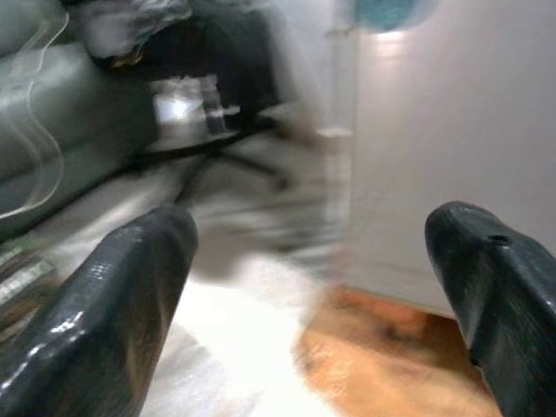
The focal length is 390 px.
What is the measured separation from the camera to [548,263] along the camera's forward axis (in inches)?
2.58

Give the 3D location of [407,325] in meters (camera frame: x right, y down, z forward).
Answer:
(0.291, 0.263, 0.856)

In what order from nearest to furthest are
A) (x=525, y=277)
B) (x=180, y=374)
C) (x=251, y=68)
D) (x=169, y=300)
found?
(x=525, y=277)
(x=169, y=300)
(x=180, y=374)
(x=251, y=68)

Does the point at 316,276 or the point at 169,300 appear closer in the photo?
the point at 169,300

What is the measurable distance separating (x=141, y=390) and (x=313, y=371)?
0.811m

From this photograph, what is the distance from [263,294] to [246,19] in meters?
0.704

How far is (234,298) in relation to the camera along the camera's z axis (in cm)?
95.5

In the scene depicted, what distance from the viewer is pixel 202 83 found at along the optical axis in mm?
1052

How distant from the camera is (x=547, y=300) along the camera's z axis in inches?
2.35

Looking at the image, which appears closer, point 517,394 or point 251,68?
point 517,394

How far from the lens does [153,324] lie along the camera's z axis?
0.249ft

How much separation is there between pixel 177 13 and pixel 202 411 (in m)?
0.877

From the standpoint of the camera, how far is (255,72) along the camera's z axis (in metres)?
1.052

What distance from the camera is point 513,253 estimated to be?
69 millimetres

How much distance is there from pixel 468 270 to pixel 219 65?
101.6cm

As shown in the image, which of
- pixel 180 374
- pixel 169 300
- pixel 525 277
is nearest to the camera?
pixel 525 277

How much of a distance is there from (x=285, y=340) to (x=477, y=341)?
2.734 feet

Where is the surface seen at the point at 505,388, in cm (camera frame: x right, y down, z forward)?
(4.2, 3.3, 7.0)

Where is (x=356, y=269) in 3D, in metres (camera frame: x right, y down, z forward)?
(0.181, 0.141, 0.884)

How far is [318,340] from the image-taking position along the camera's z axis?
2.810 feet

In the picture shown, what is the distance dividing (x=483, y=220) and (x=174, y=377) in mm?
885

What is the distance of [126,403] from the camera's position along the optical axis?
0.067 m
